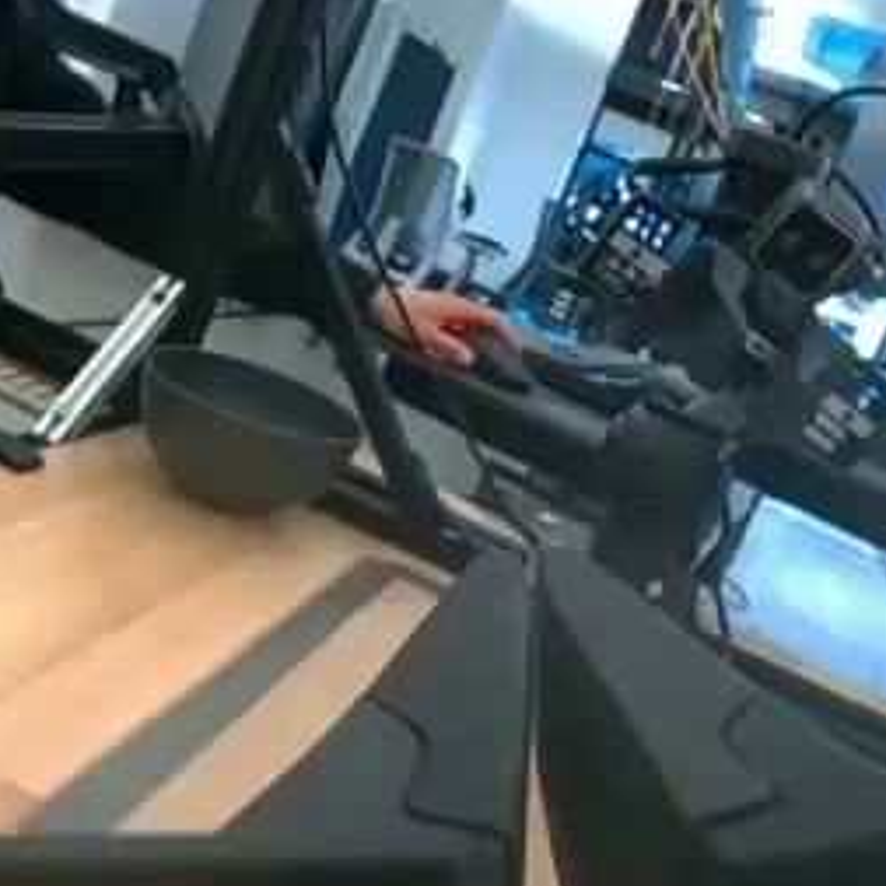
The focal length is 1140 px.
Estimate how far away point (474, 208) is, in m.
5.41
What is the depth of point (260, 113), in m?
0.78
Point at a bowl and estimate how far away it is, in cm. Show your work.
Location: (253, 435)
Opposite edges: (145, 407), (341, 472)
Size in the image = sqrt((341 - 145)^2 + (472 - 407)^2) = 206 px
True size: about 13.2 cm
Depth = focal length * true size / size in the image = 1140 * 13.2 / 206 = 73.0 cm
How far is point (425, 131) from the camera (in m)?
5.41
